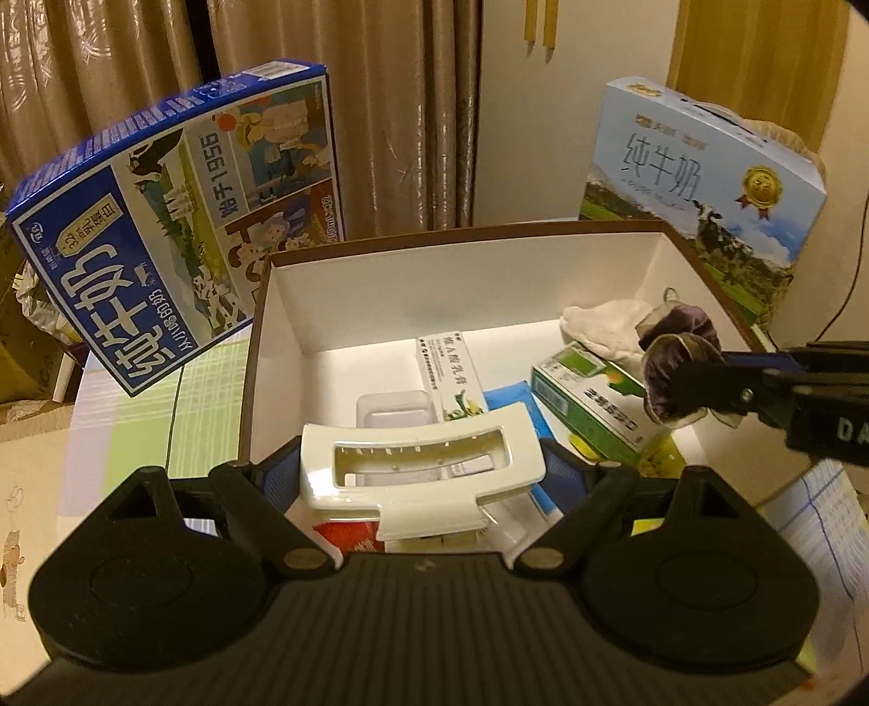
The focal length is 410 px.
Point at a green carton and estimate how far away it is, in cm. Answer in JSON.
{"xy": [591, 404], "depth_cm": 27.7}
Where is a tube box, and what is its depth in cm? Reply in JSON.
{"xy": [451, 377], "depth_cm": 31.3}
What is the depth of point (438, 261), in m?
0.304
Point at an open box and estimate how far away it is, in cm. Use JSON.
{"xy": [659, 254], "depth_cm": 32.3}
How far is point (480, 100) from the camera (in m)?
1.074
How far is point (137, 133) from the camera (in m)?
0.201
